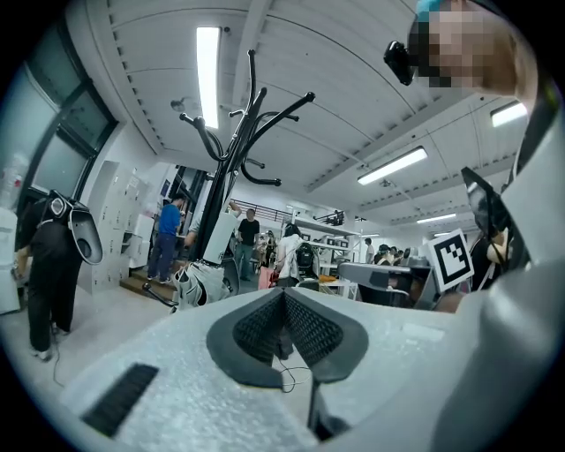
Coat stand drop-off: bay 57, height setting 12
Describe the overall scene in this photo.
This is a fisheye view of a busy indoor room with a white ceiling and long bright lights. A dark coat stand with curved hooks rises near the middle, and several people stand in the background. Dark gripper jaws are visible in the foreground.
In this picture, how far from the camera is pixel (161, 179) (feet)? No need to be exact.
around 9 feet
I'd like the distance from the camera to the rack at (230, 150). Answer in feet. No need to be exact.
around 1 foot
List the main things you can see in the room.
Coat stand, people, ceiling lights, windows, lockers, shelves, black-and-white marker
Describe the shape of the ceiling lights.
The ceiling lights are long, narrow rectangles.
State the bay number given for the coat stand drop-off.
The coat stand drop-off is bay 57.
